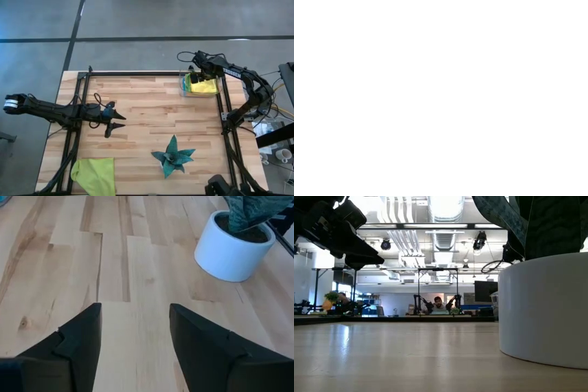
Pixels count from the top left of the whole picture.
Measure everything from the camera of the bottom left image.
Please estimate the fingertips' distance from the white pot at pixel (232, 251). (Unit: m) 0.275 m.
